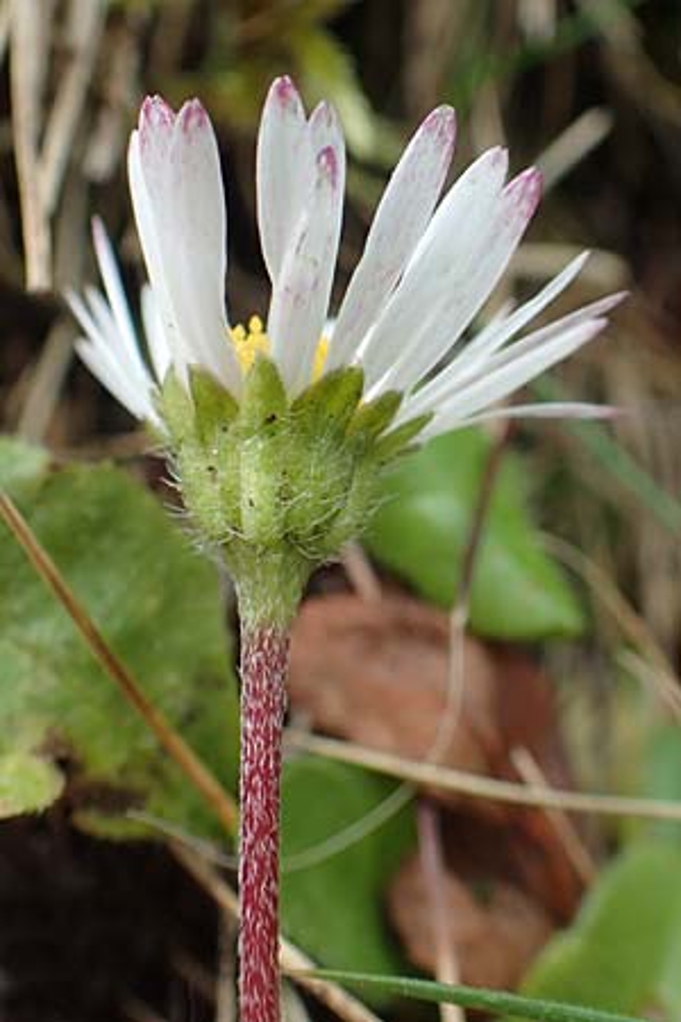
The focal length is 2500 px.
Quick one: depth of the green leaf at (x=341, y=875)?
(a) 0.059 metres
(b) 0.122 metres
b
Nearer to camera: the white petal at (x=185, y=232), or the brown dried leaf at (x=471, y=925)?
(a) the brown dried leaf
(b) the white petal
b
How long is the white petal at (x=185, y=232), measured along its longest visible side?
0.011 metres
